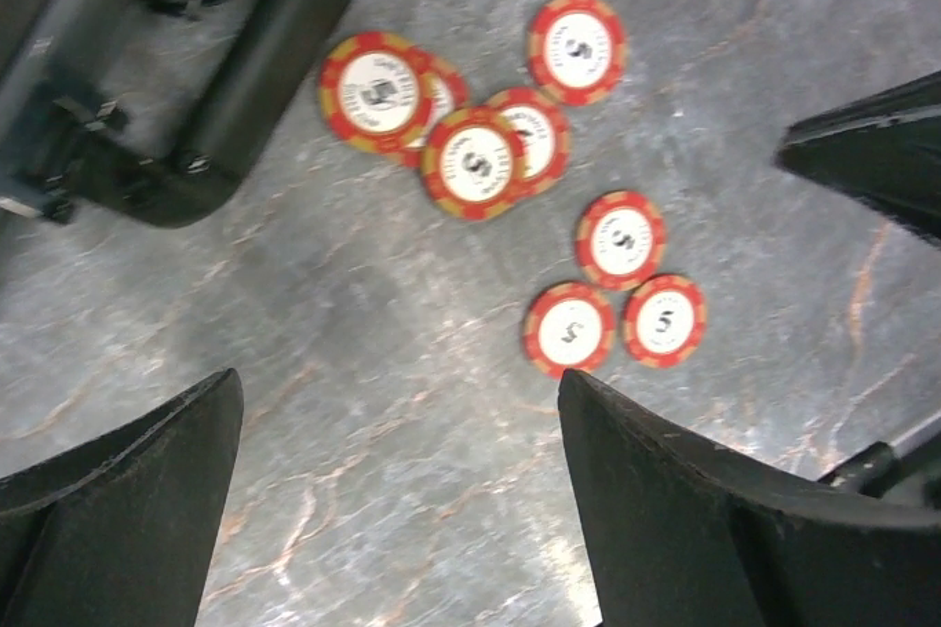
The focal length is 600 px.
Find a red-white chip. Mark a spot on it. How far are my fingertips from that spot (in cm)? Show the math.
Where the fingertips would meet: pixel (399, 386), depth ≈ 14.9 cm
Red-white chip: pixel (566, 334), depth ≈ 24.0 cm
Forward = object depth - fingertip depth = 24.0 - 14.9 = 9.1 cm
Right of the fingertips ≈ 6.6 cm
Down from the fingertips ≈ -1.0 cm
Total distance = √(forward² + right² + down²) = √(9.1² + 6.6² + (-1.0)²) = 11.3 cm
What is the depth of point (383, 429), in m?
0.23
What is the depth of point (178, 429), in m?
0.11
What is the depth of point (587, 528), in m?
0.13
